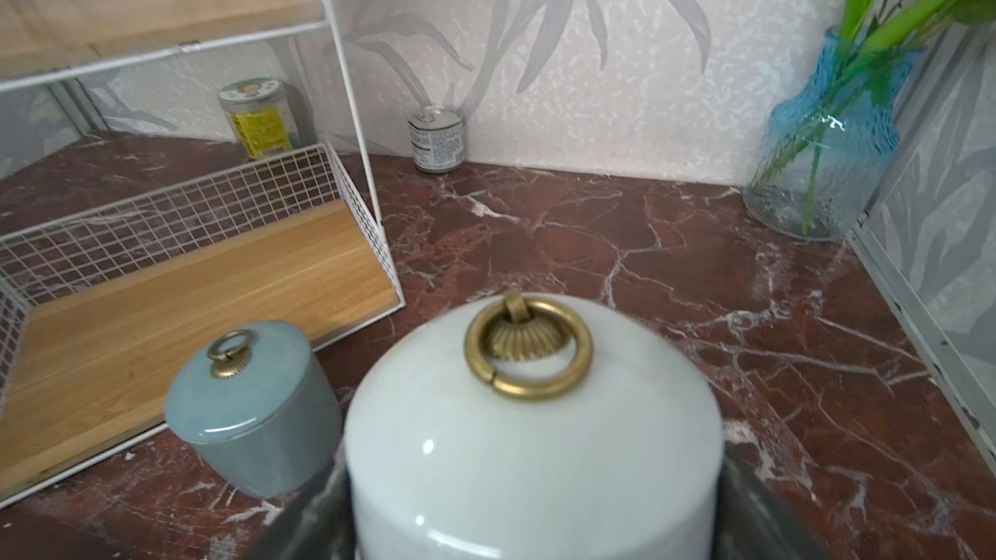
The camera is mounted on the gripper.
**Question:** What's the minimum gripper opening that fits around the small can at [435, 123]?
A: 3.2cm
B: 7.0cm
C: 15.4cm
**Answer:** B

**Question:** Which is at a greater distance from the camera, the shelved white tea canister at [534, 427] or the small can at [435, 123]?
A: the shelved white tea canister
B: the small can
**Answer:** B

